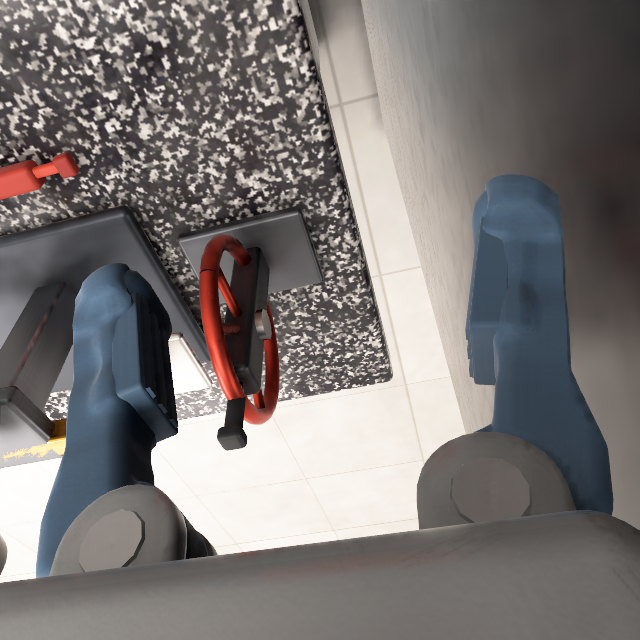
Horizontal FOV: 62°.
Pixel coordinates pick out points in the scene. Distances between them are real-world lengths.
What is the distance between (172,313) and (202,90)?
0.26 metres

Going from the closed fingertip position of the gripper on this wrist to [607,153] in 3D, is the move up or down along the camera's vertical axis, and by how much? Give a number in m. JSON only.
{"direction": "up", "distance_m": 0.021}

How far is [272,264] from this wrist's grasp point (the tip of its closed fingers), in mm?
472

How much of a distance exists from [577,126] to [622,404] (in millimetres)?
69

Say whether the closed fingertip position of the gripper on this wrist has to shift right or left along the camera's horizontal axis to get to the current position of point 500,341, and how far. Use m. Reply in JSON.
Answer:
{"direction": "right", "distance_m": 0.031}

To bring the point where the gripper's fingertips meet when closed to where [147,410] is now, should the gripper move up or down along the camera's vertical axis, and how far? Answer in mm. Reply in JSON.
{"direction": "down", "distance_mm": 31}

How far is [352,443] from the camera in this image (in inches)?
98.11

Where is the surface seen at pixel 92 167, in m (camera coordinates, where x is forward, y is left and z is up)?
(0.522, 0.224, 0.150)

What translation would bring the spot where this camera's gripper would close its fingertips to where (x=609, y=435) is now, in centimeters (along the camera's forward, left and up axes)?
(2.5, -8.3, -4.6)

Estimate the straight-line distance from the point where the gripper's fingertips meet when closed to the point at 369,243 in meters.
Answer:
1.62

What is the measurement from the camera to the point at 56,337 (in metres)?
0.56

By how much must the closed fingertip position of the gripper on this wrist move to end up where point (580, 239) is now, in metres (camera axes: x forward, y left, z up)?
(0.017, -0.071, 0.007)

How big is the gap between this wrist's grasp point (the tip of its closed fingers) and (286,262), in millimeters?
470

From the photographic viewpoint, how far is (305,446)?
98.43 inches

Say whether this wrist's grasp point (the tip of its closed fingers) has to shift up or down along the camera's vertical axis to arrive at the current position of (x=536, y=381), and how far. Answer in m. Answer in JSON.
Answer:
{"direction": "down", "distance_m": 0.023}

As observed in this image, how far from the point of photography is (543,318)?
8.3cm

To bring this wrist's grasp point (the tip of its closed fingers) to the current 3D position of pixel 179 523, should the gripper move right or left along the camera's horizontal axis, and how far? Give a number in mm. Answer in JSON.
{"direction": "left", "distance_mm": 17}

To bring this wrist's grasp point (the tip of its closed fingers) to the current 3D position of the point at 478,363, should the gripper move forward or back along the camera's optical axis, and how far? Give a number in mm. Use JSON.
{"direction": "back", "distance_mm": 31}

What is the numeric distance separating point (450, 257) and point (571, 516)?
427mm

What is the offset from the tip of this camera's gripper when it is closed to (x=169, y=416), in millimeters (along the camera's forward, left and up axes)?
(-20, 27, -33)
